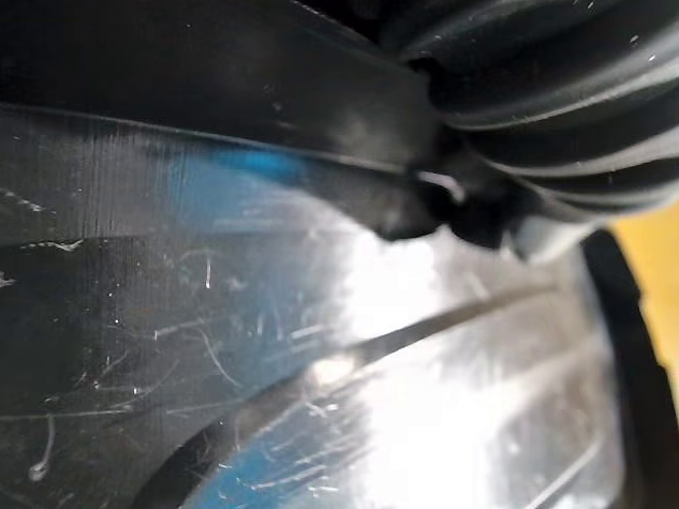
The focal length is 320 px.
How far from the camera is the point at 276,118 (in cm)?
9.3

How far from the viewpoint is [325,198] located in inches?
4.34

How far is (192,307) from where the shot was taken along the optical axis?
7.4 cm

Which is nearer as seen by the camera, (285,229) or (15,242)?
(15,242)

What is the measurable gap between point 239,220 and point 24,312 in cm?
4.7

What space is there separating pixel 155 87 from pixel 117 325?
45 mm

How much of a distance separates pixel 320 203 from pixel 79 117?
0.208 feet

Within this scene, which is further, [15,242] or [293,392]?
[293,392]

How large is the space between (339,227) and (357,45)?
5.6 centimetres

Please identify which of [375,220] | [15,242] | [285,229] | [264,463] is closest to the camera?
[15,242]

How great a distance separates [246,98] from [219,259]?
0.039m

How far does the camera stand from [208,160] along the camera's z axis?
8.3cm

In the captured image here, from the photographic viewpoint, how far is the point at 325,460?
89 mm

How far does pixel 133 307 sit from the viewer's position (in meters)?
0.064

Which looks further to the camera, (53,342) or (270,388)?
(270,388)

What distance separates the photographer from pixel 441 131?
0.112 metres

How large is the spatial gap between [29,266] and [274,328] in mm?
50

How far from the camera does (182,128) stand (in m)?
0.077

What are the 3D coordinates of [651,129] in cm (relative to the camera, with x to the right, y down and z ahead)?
(5.4, -2.2, 5.5)

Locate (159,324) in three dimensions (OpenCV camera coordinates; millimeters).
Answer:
(-35, 14, 65)

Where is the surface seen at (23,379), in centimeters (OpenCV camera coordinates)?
(-4.8, 1.9, 5.0)

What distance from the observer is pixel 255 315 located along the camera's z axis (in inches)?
3.36

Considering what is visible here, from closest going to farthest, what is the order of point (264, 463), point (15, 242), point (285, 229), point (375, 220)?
point (15, 242)
point (264, 463)
point (285, 229)
point (375, 220)
